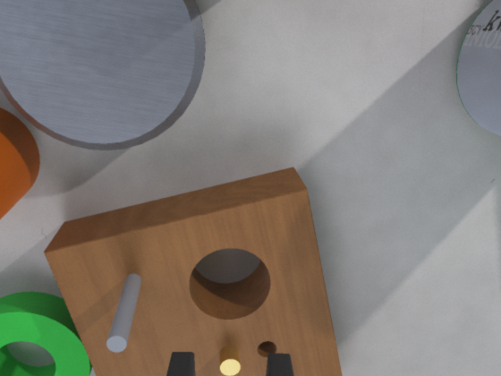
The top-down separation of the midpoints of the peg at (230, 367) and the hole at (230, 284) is 4.0 cm.
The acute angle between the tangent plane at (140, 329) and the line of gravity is 90 degrees.
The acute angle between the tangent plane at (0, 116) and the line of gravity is 1 degree.
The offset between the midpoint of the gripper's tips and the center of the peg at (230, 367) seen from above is 6.3 cm.
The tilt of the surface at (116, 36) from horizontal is 0 degrees.
